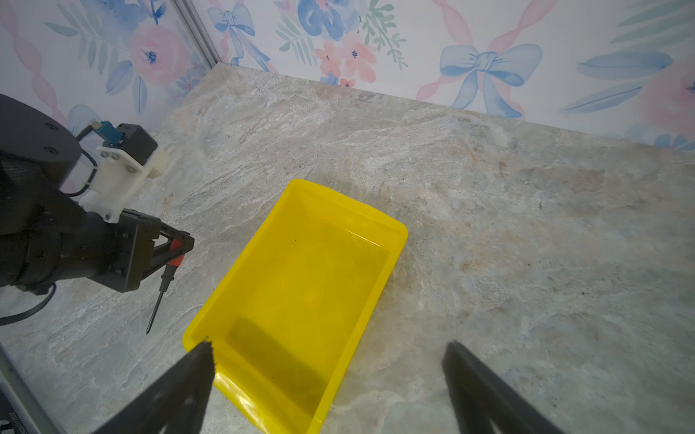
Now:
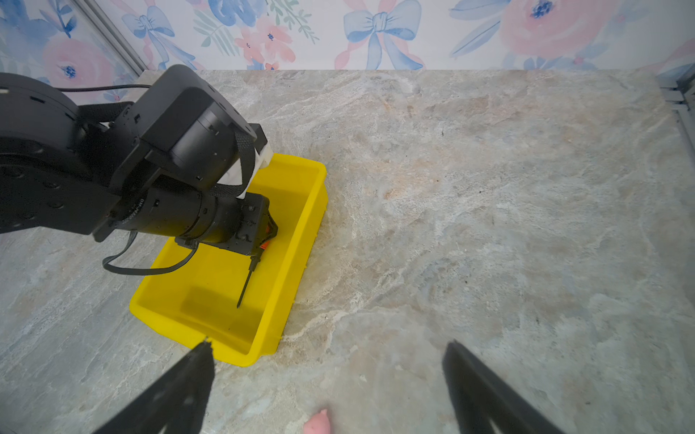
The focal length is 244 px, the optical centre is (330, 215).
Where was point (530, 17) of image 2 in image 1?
[686, 90]
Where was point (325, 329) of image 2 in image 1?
[377, 411]
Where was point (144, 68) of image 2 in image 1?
[218, 61]
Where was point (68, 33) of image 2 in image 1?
[157, 19]
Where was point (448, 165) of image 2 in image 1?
[543, 248]
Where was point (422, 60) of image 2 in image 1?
[523, 109]
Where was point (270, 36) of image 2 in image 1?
[354, 53]
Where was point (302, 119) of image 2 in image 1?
[374, 151]
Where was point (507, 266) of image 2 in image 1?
[611, 403]
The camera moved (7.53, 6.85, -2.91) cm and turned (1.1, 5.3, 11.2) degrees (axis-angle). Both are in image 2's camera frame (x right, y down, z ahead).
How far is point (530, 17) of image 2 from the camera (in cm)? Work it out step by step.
Same point in image 1: (686, 90)
Lens distortion: small, but non-square pixels can throw off triangulation
Depth ≈ 39.5 cm
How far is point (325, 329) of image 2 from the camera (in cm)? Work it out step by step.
Same point in image 1: (377, 411)
Lens distortion: small, but non-square pixels can throw off triangulation
Depth ≈ 31.0 cm
